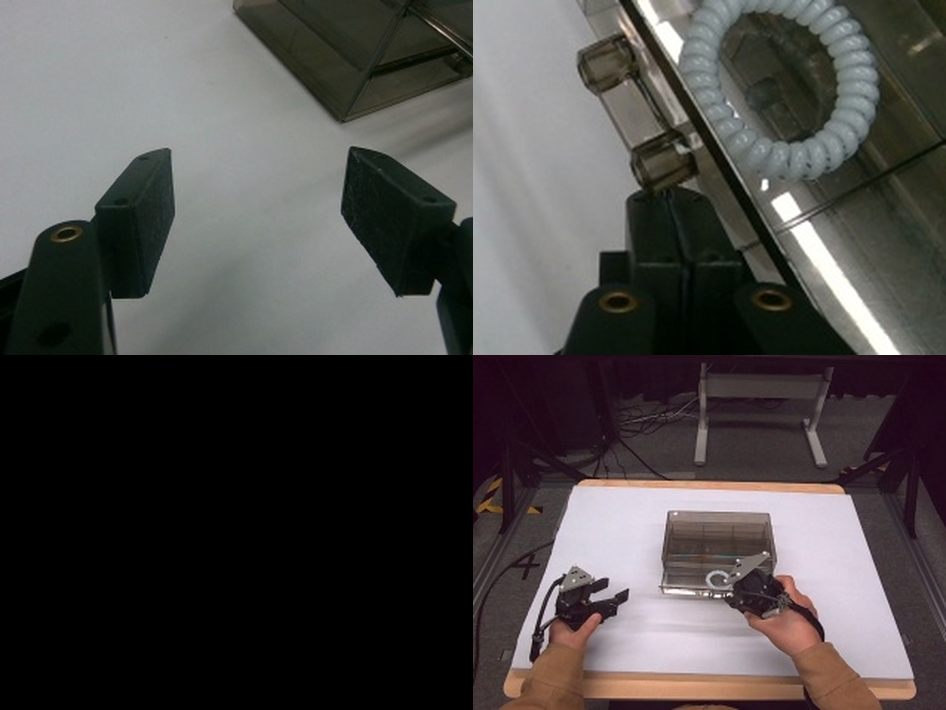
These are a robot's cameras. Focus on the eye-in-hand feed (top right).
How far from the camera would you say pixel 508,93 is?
About 18.2 cm.

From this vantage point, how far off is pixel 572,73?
About 19.1 cm.

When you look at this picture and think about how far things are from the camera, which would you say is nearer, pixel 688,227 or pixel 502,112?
Pixel 688,227.

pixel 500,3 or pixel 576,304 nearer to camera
Pixel 576,304.

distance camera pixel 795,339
About 6.4 cm.

